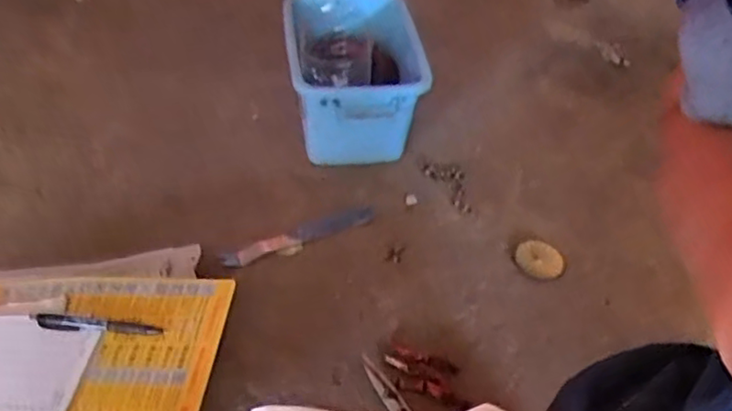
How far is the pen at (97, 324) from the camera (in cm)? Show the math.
Edges: (35, 320), (164, 331)
Actual span across the line of sight ~ 12.4 cm
Span in pixels = sqrt((164 - 35)**2 + (331 - 320)**2) = 129 px
Focal length ~ 650 px
Distance from the camera = focal length * actual span / span in pixels = 650 * 12.4 / 129 = 62.5 cm
